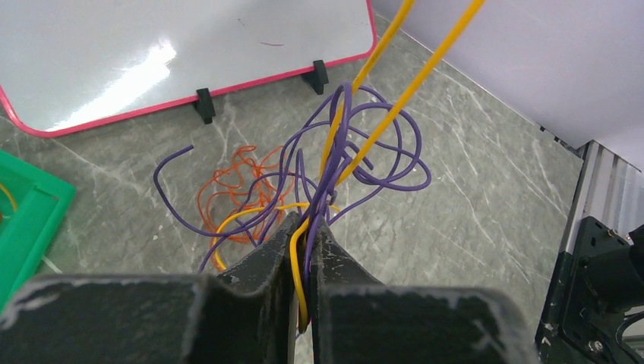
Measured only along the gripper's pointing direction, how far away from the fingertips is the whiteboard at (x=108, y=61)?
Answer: 0.213 m
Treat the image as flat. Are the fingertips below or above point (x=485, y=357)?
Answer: above
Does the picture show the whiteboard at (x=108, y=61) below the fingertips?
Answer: no
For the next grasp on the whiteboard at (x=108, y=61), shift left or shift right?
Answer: left
